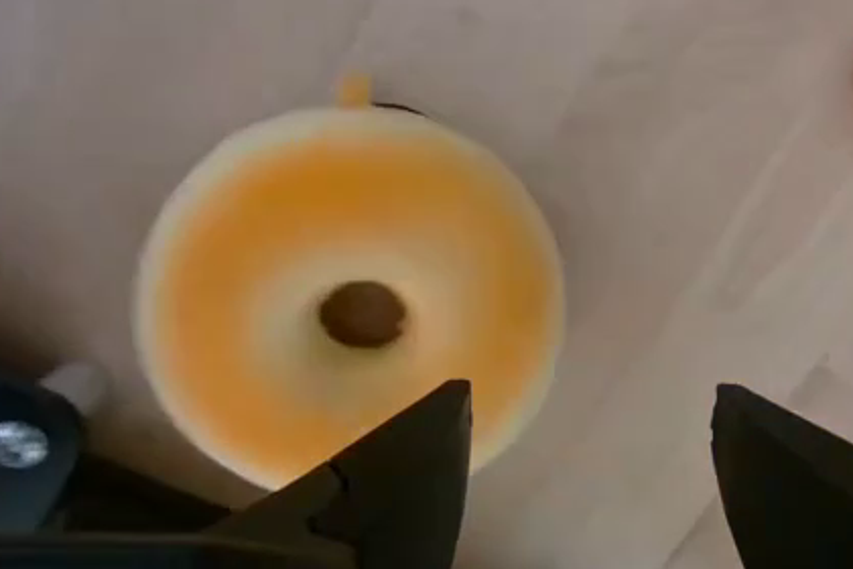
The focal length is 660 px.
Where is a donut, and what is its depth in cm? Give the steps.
Location: (352, 269)
Edge pixels: (134, 315), (558, 272)
Apparent size = sqrt((558 - 134)^2 + (315 - 272)^2) = 426 px
True size ≈ 8.5 cm
Depth = focal length * true size / apparent size = 660 * 8.5 / 426 = 13.2 cm
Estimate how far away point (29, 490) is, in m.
0.136
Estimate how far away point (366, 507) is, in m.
0.064
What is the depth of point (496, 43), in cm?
14.2
